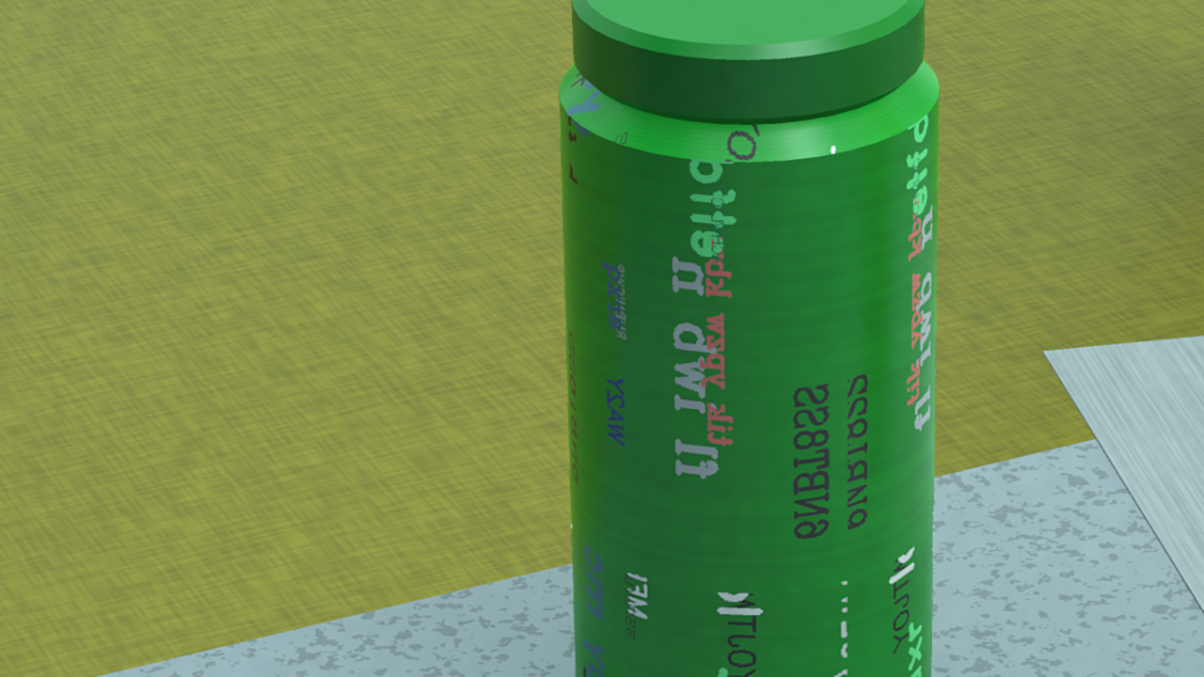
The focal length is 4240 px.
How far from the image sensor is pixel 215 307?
262.0 centimetres

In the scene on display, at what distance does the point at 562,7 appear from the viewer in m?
3.076

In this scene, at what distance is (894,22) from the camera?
0.745 meters

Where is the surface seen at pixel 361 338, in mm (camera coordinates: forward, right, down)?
(2576, -146, 0)

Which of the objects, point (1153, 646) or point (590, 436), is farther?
point (1153, 646)

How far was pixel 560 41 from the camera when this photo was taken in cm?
301.4

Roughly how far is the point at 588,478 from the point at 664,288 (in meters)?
0.050

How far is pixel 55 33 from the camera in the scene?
3051 mm

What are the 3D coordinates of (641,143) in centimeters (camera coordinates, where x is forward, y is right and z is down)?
(74.5, 0.7, -3.4)

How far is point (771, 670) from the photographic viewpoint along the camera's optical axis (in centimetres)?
78.2

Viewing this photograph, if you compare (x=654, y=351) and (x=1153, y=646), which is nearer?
(x=654, y=351)

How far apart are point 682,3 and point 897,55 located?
39mm

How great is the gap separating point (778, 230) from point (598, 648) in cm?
10.0

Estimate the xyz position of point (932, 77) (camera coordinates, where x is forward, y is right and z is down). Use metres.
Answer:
(0.769, 0.060, -0.047)

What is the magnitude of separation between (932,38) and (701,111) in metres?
2.283

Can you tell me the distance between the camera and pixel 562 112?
765 mm

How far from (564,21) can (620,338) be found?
2.298 m

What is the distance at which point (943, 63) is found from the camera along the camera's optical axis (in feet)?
9.713

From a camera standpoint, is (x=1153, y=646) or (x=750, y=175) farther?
(x=1153, y=646)

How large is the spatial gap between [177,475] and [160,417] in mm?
77

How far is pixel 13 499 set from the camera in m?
2.394
